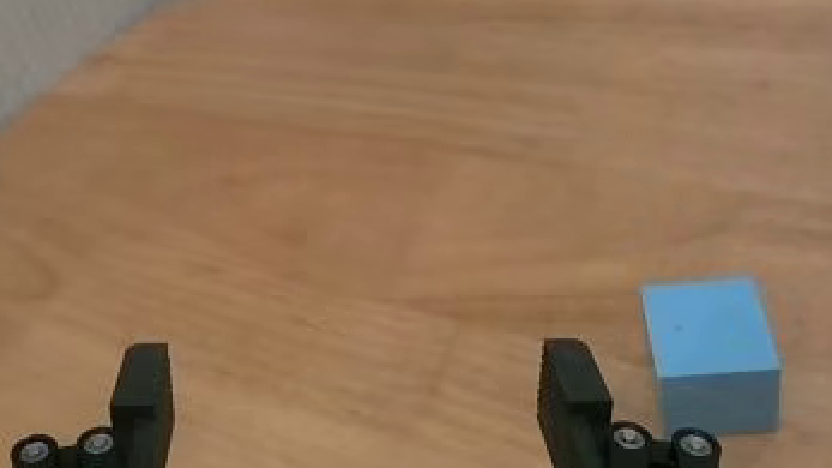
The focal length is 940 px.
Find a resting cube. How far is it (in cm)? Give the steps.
Position in the image: (708, 332)
Edges: (707, 279), (720, 432)
Size in the image = √((720 − 707)² + (432 − 279)²) = 154 px
Actual size ≈ 4.1 cm
Distance from the camera = focal length × actual size / size in the image = 940 × 4.1 / 154 = 25.0 cm
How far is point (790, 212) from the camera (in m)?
0.30
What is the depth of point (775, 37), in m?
0.37
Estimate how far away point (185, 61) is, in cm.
48.4
